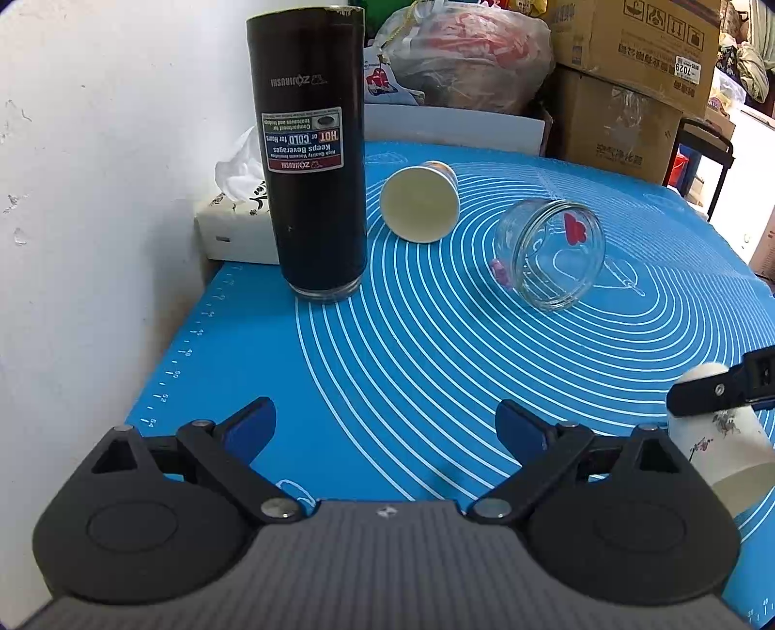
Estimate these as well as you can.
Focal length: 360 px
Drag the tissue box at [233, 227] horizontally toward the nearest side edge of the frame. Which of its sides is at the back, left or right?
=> Right.
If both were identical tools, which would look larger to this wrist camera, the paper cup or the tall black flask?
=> The tall black flask.
